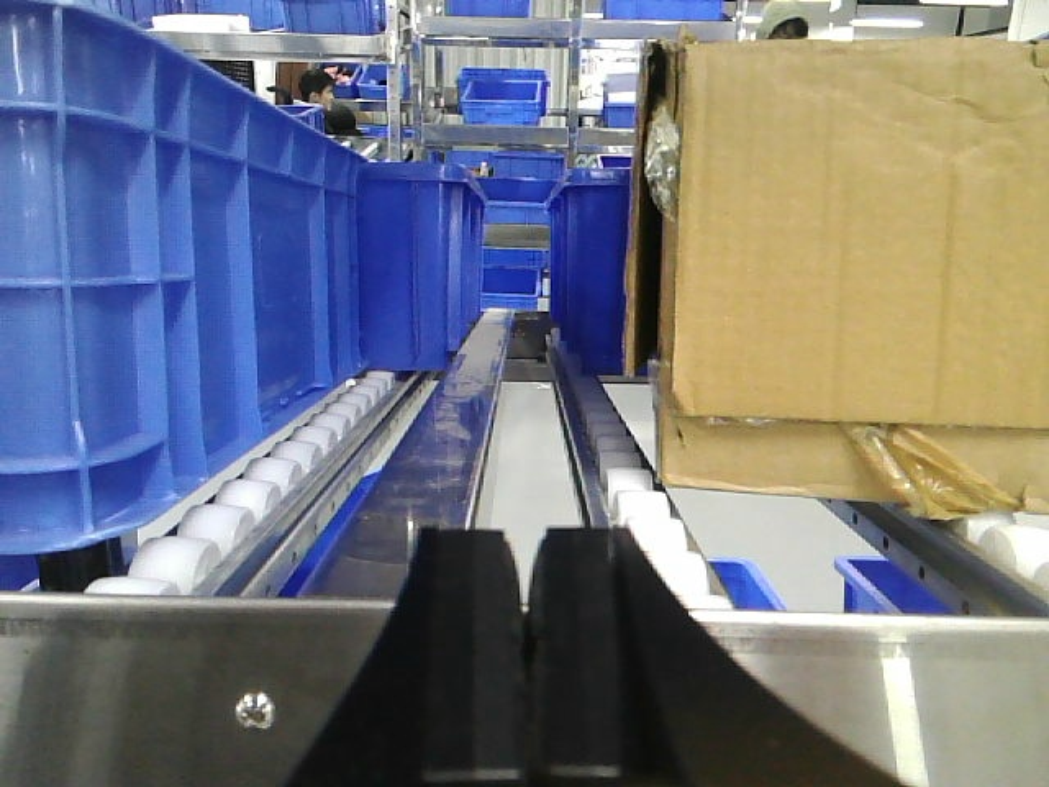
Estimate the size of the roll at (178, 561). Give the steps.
True size ~ 2.4 cm
Edge pixels: (139, 548), (209, 572)
Size in the image = sqrt((209 - 139)**2 + (572 - 548)**2) = 74 px
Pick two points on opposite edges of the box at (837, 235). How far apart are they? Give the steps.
True size ~ 18.7 cm
Edge pixels: (837, 43), (837, 495)
Size in the image = 495 - 43 = 452 px
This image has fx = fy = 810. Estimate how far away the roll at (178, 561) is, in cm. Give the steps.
Distance from the camera = focal length * true size / size in the image = 810 * 2.4 / 74 = 26.3 cm
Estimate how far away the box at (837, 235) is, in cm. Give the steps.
Distance from the camera = focal length * true size / size in the image = 810 * 18.7 / 452 = 33.5 cm
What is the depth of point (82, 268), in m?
0.25
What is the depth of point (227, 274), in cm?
34.7
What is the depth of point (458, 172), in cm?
67.3
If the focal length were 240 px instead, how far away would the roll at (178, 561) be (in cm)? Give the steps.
Distance from the camera = focal length * true size / size in the image = 240 * 2.4 / 74 = 7.8 cm
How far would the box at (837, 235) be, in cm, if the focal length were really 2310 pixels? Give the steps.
Distance from the camera = focal length * true size / size in the image = 2310 * 18.7 / 452 = 95.6 cm
